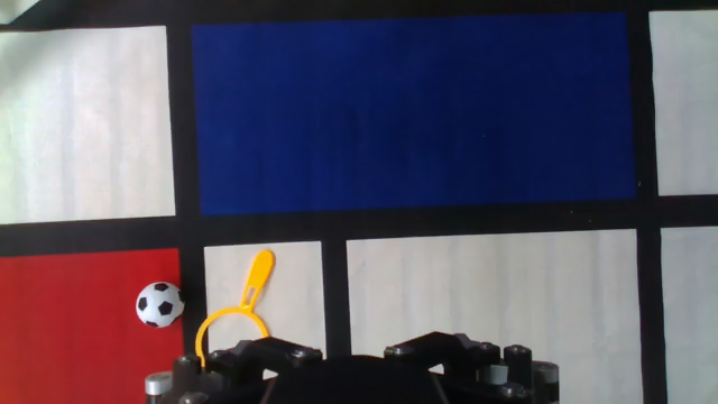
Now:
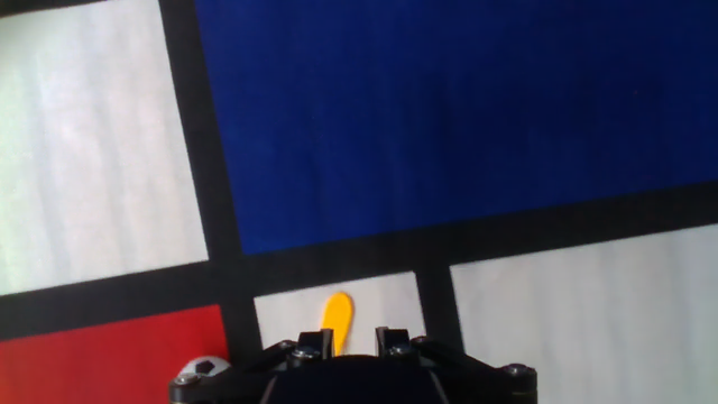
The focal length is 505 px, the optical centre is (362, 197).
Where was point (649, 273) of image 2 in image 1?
[481, 260]
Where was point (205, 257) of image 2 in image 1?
[173, 213]
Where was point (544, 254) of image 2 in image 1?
[411, 238]
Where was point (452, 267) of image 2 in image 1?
[348, 241]
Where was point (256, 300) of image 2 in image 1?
[205, 248]
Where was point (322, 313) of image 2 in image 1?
[252, 262]
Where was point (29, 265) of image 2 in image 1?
[45, 204]
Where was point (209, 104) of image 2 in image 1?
[191, 107]
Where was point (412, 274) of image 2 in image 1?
[319, 242]
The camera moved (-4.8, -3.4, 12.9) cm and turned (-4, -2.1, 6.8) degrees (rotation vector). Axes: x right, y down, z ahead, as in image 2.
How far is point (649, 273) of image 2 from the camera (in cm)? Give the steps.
Same point in image 1: (481, 260)
Lens distortion: small
With the camera's turn undone = (481, 260) rotated by (4, 2.1, -6.8) degrees = (505, 209)
Shift in x = 505 − 649 = -144 px
Pixels from centre = 505 − 362 = 143 px
Depth = (focal length × move right − pixels from centre × move ahead) / shift = (505 × (-4.8) − 143 × 12.9) / (-144) = (-2424 − 1844.7) / (-144) = -4268.7 / (-144) = 29.6 cm
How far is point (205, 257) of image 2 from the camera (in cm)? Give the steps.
Same point in image 1: (173, 213)
Lens distortion: small
With the camera's turn undone = (173, 213) rotated by (4, 2.1, -6.8) degrees = (195, 199)
Shift in y = 199 − 257 = -58 px
Pixels from centre = 199 − 197 = 2 px
Depth = (focal length × move down − pixels from centre × move ahead) / shift = (505 × (-3.4) − 2 × 12.9) / (-58) = (-1717 − 25.8) / (-58) = -1742.8 / (-58) = 30.0 cm
